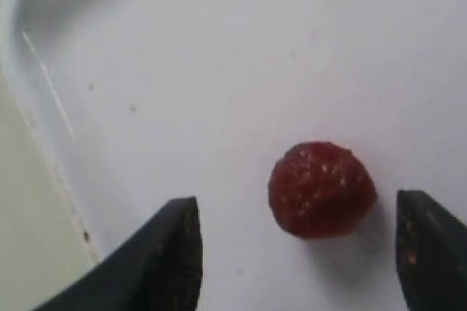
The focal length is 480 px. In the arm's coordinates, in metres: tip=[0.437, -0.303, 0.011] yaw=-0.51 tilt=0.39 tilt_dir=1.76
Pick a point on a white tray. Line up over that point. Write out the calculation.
White tray: at (198, 30)
Where the gripper would land: (300, 222)
Gap right in the image ≈ -0.038 m
Gap up in the image ≈ 0.052 m
Image right, in the arm's axes = (cos(yaw), sin(yaw)) = (cos(-0.51), sin(-0.51)) = (0.873, -0.488)
Image up, in the arm's axes = (-sin(yaw), cos(yaw)) = (0.488, 0.873)
Move = gap right × image right + gap up × image up = -0.038 × (0.873, -0.488) + 0.052 × (0.488, 0.873) = (-0.008, 0.064) m
New position = tip + move = (0.437, -0.303) + (-0.008, 0.064) = (0.429, -0.239) m
Distance to move = √((-0.008)² + 0.064²) = 0.064 m
Lined up already (within 0.02 m)? 0.064 ≥ 0.02, so no
